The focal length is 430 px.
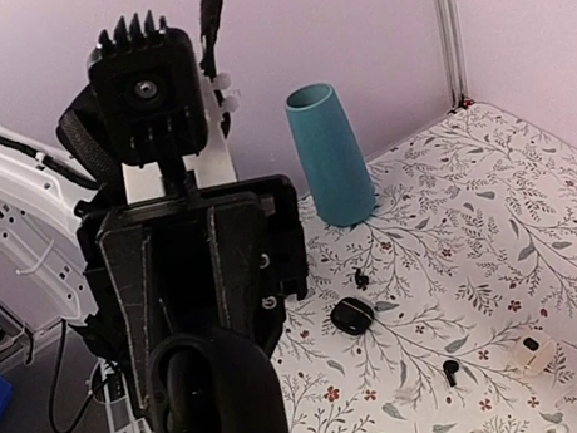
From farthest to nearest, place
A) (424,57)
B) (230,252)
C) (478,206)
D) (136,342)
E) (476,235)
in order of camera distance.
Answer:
(424,57), (478,206), (476,235), (230,252), (136,342)

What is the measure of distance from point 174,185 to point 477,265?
47.1 centimetres

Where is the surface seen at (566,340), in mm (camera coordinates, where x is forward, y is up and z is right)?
(410, -139, 323)

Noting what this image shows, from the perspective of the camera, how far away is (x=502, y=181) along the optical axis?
2.066ft

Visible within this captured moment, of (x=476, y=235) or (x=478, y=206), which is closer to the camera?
(x=476, y=235)

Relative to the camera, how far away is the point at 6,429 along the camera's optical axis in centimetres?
57.1

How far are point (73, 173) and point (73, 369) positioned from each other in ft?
1.560

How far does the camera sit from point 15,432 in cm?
56.2

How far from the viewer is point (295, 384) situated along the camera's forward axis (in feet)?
1.627

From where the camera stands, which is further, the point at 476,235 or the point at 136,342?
the point at 476,235

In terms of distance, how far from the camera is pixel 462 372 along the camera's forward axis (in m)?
0.435

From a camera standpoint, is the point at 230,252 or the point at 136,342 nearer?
the point at 136,342

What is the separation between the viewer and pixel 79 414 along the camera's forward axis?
1.805 feet

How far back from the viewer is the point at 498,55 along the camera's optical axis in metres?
0.703

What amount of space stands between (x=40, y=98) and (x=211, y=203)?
536 millimetres

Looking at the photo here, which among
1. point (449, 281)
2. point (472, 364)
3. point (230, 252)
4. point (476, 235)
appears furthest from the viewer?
point (476, 235)

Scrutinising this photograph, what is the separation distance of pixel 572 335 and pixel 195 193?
460mm

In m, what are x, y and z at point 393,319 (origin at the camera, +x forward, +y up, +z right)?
(0.519, -0.129, 0.133)

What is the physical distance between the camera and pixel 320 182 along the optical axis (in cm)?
62.0

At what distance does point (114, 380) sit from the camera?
0.586 metres

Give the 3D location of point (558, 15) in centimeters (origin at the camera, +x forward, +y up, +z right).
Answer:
(52.5, 32.1, 41.5)

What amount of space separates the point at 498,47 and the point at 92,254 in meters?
0.777

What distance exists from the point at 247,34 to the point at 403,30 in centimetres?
30.6
